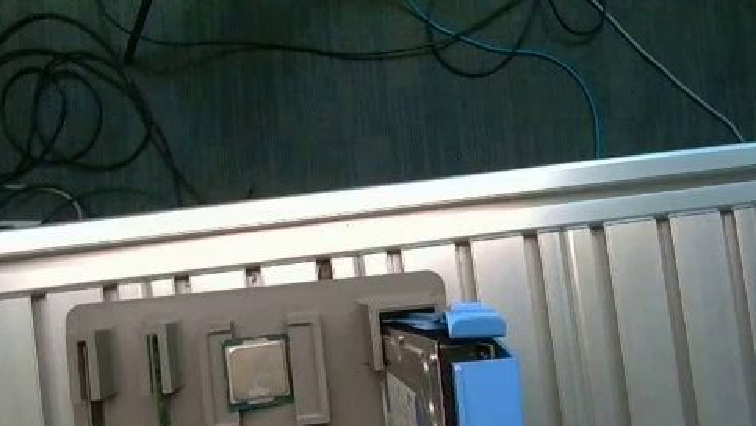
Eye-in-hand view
Estimate how far from the lens the processor chip is. Give it in centimetres. Leave out the unit.
=> 32.8
Hey, how wide's the processor chip? Give it in centimetres. Leave out the unit.
=> 3.4
